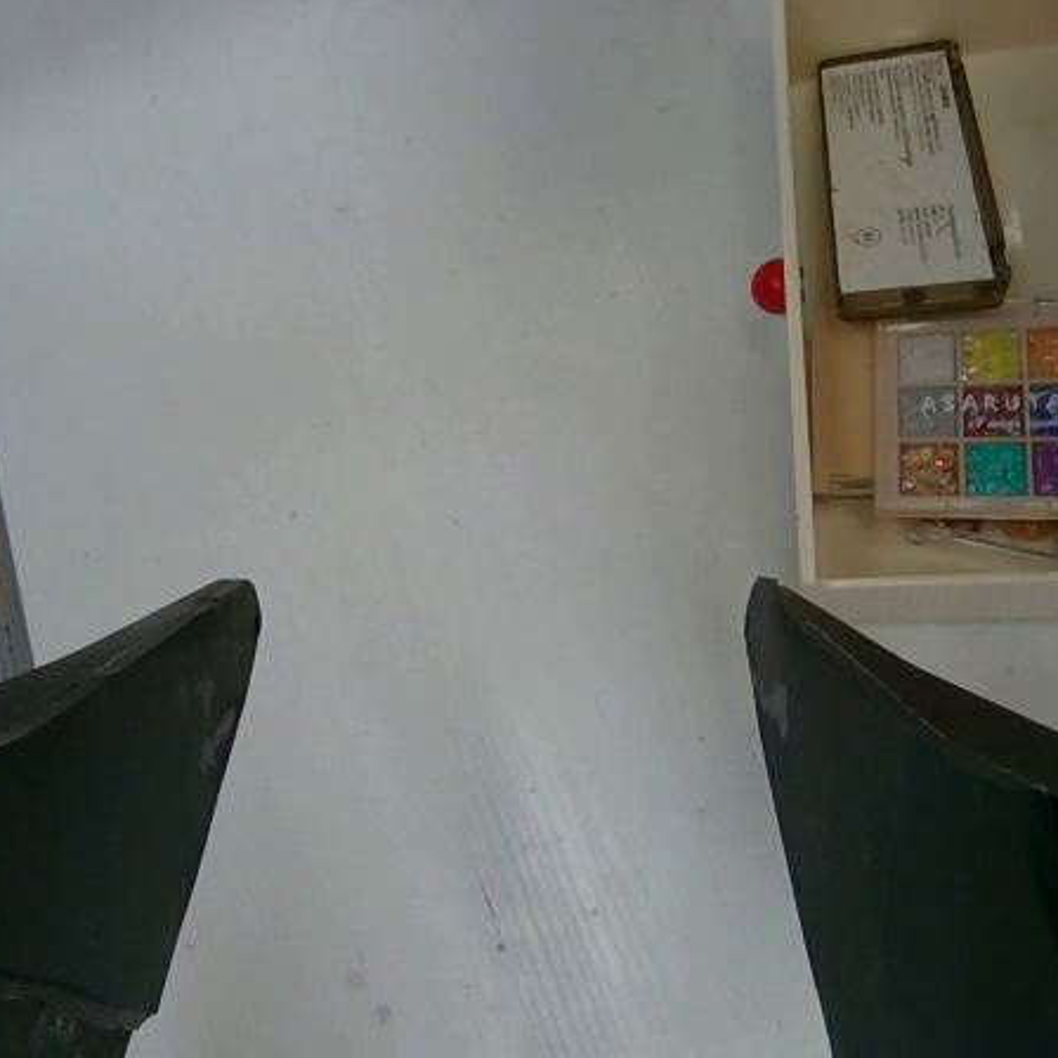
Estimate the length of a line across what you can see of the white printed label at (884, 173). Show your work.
True size ≈ 4.5 cm
Endpoints: (833, 179), (969, 164)
Size in the image = √((969 - 833)² + (179 - 164)²) = 137 px
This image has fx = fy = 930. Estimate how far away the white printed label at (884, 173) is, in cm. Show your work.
Distance from the camera = focal length × true size / size in the image = 930 × 4.5 / 137 = 30.5 cm
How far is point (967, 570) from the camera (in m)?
0.307
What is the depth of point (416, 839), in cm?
33.2
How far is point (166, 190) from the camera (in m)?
0.455
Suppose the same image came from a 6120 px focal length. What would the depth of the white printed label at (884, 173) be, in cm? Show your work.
Distance from the camera = focal length × true size / size in the image = 6120 × 4.5 / 137 = 201.0 cm
